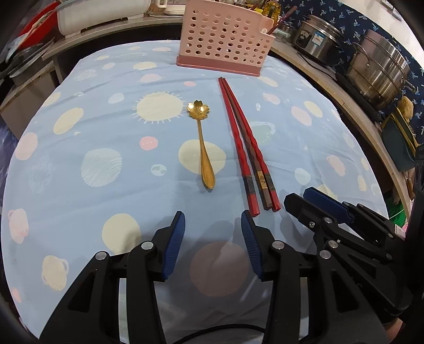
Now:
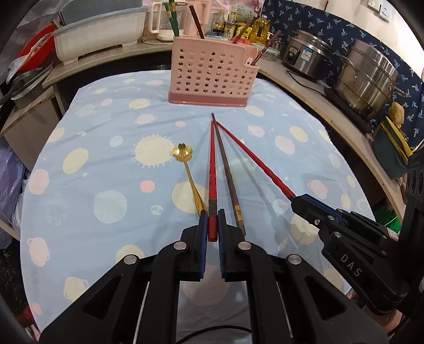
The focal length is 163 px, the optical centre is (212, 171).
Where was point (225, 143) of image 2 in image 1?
[240, 105]
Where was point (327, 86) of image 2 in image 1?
[336, 72]
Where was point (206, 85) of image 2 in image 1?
[218, 48]
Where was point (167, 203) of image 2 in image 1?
[172, 162]
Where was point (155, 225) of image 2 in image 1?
[156, 188]
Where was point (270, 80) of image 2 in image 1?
[281, 58]
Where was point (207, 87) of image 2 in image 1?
[219, 51]
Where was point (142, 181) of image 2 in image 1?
[142, 138]
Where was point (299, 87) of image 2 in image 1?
[310, 68]
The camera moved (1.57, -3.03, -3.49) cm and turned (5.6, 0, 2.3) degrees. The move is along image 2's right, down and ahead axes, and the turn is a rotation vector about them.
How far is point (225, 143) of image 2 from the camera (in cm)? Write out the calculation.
Match in image 1: (240, 105)
Lens distortion: too large to triangulate
Depth: about 27.0 cm
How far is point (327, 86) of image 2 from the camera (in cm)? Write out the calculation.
Match in image 1: (336, 72)
Lens distortion: too large to triangulate
Depth: about 77.8 cm
